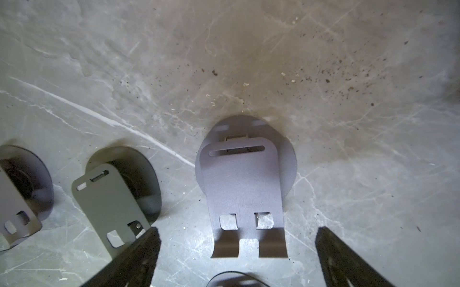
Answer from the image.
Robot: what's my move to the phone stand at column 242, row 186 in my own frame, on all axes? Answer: Right by 0.5 cm, up by 0.6 cm and forward by 3.5 cm.
